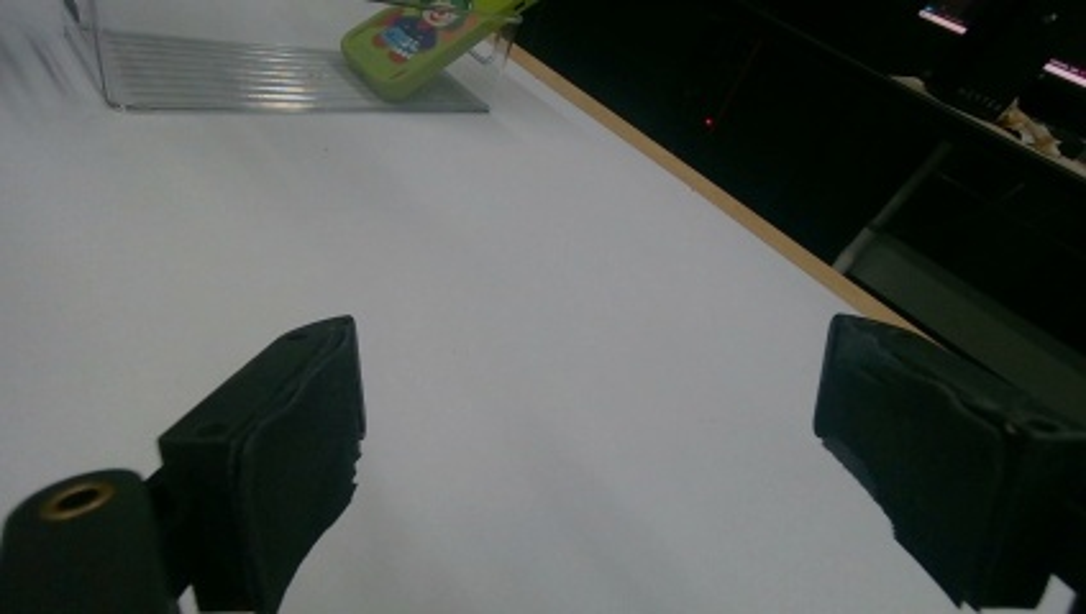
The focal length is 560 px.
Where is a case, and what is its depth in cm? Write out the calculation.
Location: (247, 57)
Endpoints: (80, 56), (505, 56)
Apparent size = 505 − 80 = 425 px
Actual size ≈ 25.6 cm
Depth = focal length × actual size ÷ apparent size = 560 × 25.6 ÷ 425 = 33.7 cm
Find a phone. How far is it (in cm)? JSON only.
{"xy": [408, 42], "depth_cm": 37.2}
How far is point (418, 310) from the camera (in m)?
0.25
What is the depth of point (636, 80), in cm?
157.9
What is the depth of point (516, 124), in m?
0.44
